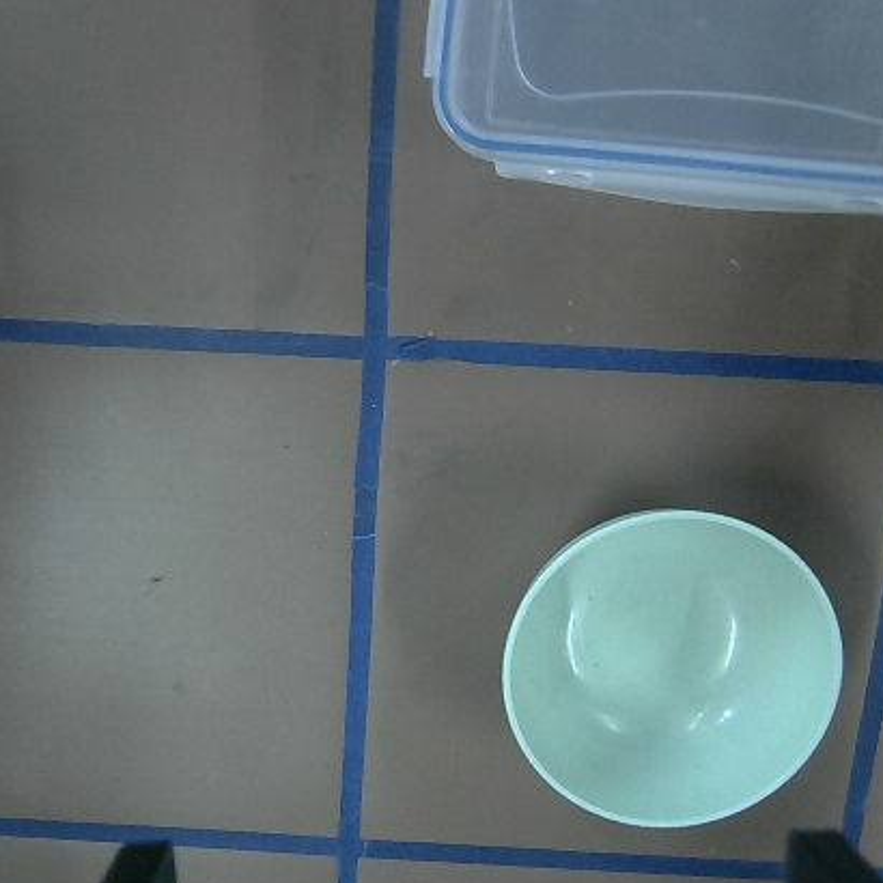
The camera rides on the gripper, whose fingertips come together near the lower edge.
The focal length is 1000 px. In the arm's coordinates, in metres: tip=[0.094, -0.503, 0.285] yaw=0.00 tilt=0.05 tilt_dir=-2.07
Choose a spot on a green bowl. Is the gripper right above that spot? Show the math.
Green bowl: pixel (670, 668)
Where the gripper would land: (444, 527)
Error right in the picture ≈ 0.100 m
Error up in the picture ≈ -0.066 m
Picture right, in the arm's axes = (cos(yaw), sin(yaw)) = (cos(0.00), sin(0.00)) = (1.000, 0.000)
Picture up, in the arm's axes = (-sin(yaw), cos(yaw)) = (0.000, 1.000)
Move = error right · picture right + error up · picture up = 0.100 · (1.000, 0.000) + (-0.066) · (0.000, 1.000) = (0.100, -0.066) m
Goal = tip + move = (0.094, -0.503) + (0.100, -0.066) = (0.194, -0.569) m
Distance to move = √(0.100² + (-0.066)²) = 0.120 m
Lined up (within 0.02 m)? 0.120 ≥ 0.02, so no
